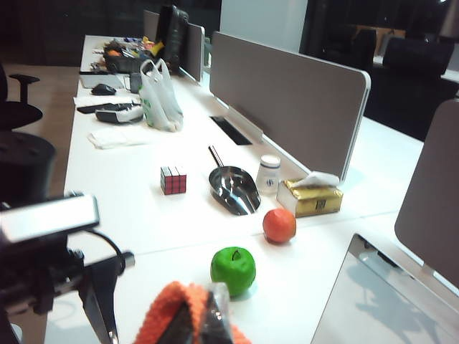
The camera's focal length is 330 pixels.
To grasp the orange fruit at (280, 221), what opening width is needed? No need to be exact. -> 0.07 metres
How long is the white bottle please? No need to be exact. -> 0.11 metres
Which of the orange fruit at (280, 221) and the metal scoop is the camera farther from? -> the metal scoop
